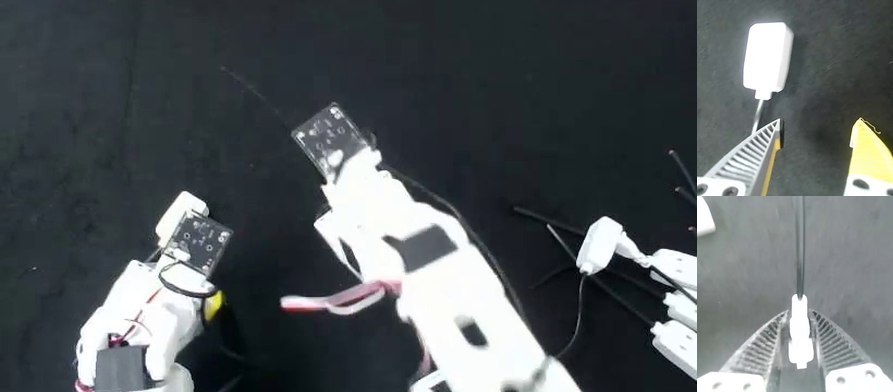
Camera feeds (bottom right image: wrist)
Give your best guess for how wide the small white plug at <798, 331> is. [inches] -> 0.5 in.
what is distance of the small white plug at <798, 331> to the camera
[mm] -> 116 mm.
